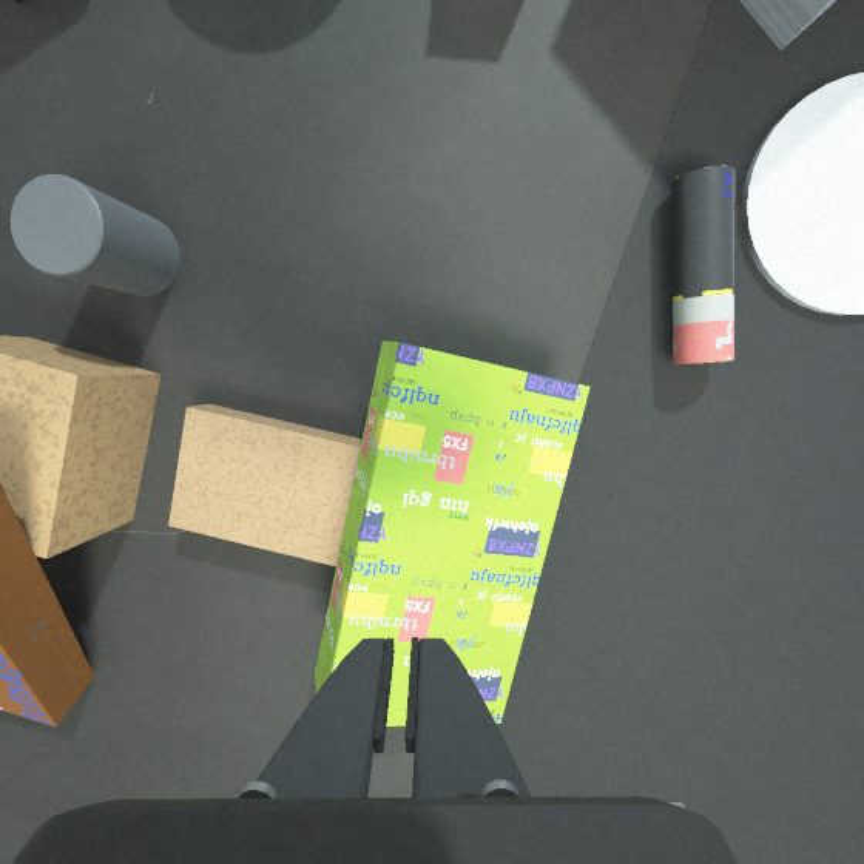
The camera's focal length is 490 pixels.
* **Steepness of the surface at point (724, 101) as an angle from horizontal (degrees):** 0
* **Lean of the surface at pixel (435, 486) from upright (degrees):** 69
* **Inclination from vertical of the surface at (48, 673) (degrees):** 0
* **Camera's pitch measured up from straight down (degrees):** 8
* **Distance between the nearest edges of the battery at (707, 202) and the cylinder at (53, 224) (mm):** 204
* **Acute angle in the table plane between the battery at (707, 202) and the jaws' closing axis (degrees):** 87
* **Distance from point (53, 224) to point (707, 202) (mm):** 231
